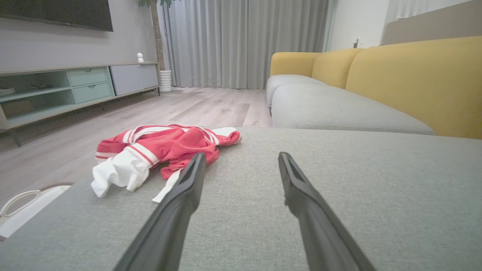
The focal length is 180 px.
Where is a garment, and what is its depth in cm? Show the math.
Pixel: (148, 145)
Endpoints: (97, 165), (237, 142)
Apparent size = √((237 - 97)² + (165 - 142)²) = 142 px
Physical size ≈ 23.8 cm
Distance from the camera = focal length · physical size / apparent size = 180 · 23.8 / 142 = 30.2 cm
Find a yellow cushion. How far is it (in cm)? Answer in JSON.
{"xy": [420, 75], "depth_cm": 79.3}
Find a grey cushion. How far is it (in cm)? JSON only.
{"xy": [310, 106], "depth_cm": 82.3}
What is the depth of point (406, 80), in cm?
88.3
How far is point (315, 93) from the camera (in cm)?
105.1
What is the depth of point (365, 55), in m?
1.316
